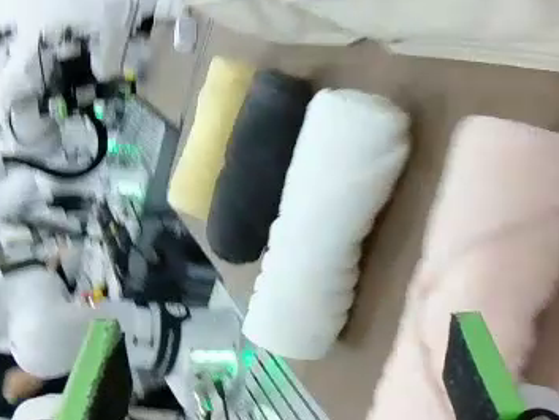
distant one of the pink towel at (488, 282), the spot at pixel (190, 311): The spot at pixel (190, 311).
the spot at pixel (555, 48) observed depth: 0.285 metres.
the spot at pixel (296, 114) z distance from camera: 0.557 metres.
depth of the spot at pixel (157, 235): 2.131 metres.
the spot at pixel (490, 175) camera depth: 0.271 metres.
the spot at pixel (317, 100) z-depth: 0.439 metres.
viewer distance to the spot at pixel (292, 197): 0.444 metres.
